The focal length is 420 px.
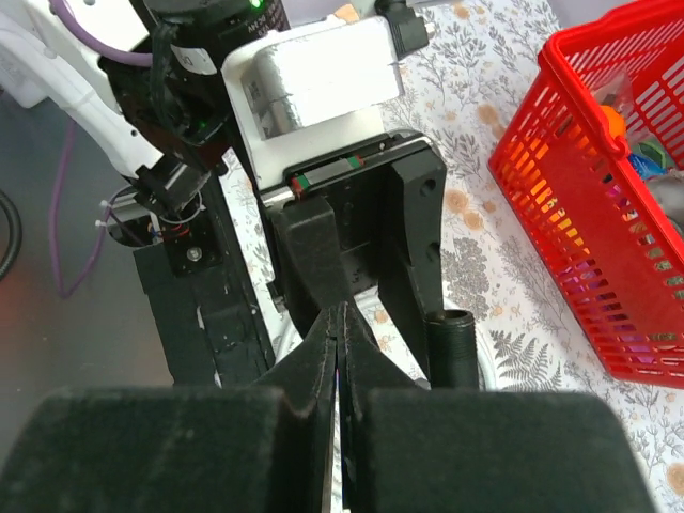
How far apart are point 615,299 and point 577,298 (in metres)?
0.07

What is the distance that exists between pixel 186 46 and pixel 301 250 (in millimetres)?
105

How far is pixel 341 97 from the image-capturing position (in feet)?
0.39

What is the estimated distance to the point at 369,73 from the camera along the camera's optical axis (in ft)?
0.40

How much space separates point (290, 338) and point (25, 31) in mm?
406

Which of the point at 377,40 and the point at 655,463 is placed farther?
the point at 655,463

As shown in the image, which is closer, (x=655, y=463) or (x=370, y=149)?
(x=370, y=149)

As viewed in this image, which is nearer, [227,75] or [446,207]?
[227,75]

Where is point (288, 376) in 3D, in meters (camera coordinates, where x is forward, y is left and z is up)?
(0.084, 0.011, -0.023)

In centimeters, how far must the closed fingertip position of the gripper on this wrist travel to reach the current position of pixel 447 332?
5.2

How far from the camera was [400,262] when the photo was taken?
0.640 feet

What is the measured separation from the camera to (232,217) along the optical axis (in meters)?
0.60

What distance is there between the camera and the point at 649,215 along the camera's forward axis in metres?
0.41

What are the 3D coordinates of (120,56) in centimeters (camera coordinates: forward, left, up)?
(24.4, 13.1, 12.1)

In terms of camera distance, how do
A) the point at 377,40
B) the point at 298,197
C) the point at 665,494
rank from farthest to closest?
the point at 665,494 → the point at 298,197 → the point at 377,40

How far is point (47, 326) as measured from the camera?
21.04 inches

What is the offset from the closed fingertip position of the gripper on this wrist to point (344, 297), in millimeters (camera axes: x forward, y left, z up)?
(34, -2, 3)

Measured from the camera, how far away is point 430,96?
0.71 metres

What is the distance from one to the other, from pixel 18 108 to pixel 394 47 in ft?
2.34

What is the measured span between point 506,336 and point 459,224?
0.585 ft

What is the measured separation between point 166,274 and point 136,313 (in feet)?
0.21

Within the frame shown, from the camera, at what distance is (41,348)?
52.6cm

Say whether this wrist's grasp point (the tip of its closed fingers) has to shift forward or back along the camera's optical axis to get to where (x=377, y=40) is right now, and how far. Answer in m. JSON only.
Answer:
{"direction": "back", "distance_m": 0.029}

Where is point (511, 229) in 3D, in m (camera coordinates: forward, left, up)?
(0.655, -0.264, 0.050)

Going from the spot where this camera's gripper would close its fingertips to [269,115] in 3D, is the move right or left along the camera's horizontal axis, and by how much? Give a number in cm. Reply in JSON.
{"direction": "left", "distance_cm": 2.0}

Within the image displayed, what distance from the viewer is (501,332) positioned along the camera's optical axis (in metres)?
0.60

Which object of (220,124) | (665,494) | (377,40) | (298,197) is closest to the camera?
(377,40)
